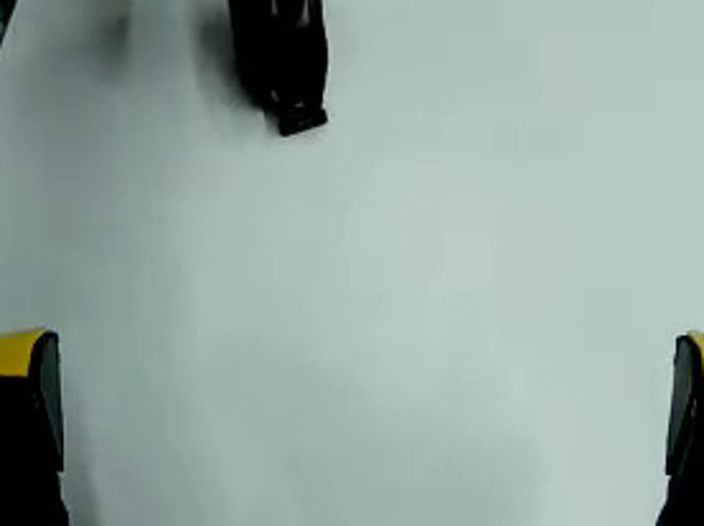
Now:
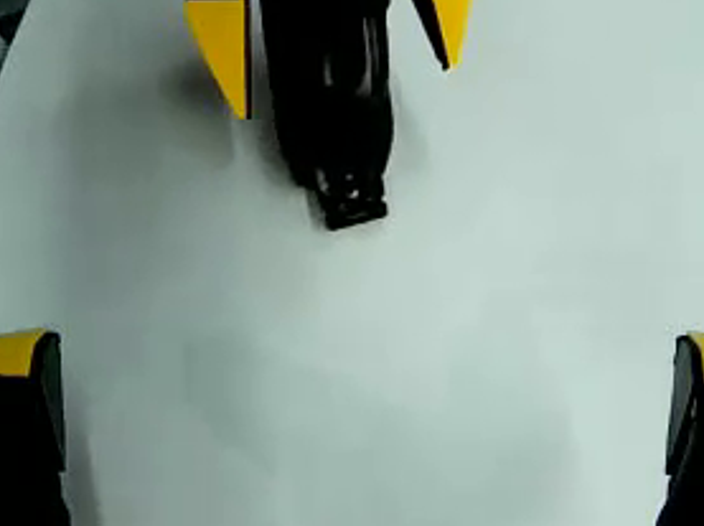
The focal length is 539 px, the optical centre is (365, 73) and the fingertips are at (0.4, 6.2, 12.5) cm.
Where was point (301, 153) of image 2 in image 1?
[256, 79]
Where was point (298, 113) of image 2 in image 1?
[251, 42]
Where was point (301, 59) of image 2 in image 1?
out of view
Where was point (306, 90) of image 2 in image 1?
[257, 21]
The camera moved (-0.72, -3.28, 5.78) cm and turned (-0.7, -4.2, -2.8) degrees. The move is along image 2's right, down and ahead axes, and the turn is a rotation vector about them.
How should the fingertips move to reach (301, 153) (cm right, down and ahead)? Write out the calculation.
Same point in image 1: (256, 79)
Lens distortion: small
With the camera's turn undone = (256, 79) rotated by (0.7, 4.2, 2.8) degrees = (297, 68)
Disparity in y = 68 - 153 = -85 px
Pixels from centre = 68 - 73 = -5 px
Depth = (focal length * move down - pixels from centre * move ahead) / disparity = (539 * (-3.28) - (-5) * 5.78) / (-85) = (-1767.92 - (-28.9)) / (-85) = -1739.02 / (-85) = 20.5 cm
Right of the camera = (x - centre x) * depth / focal length = (301 - 365) * 20.5 / 539 = -2.4 cm
Down from the camera = (y - centre y) * depth / focal length = (153 - 73) * 20.5 / 539 = 3.0 cm
Offset = (right, down, depth) - fingertips = (-2.4, 3.0, 20.5) - (0.4, 6.2, 12.5) = (-2.8, -3.2, 8.0) cm
Between the fingers? no
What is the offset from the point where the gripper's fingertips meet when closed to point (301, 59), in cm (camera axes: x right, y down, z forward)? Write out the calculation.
Same point in image 1: out of view, so can't triangulate
Estimated depth: about 19.1 cm
Right of the camera = (x - centre x) * depth / focal length = (301 - 365) * 19.1 / 539 = -2.3 cm
Down from the camera = (y - centre y) * depth / focal length = (59 - 73) * 19.1 / 539 = -0.5 cm
Offset = (right, down, depth) - fingertips = (-2.3, -0.5, 19.1) - (0.4, 6.2, 12.5) = (-2.7, -6.7, 6.6) cm
Between the fingers? no
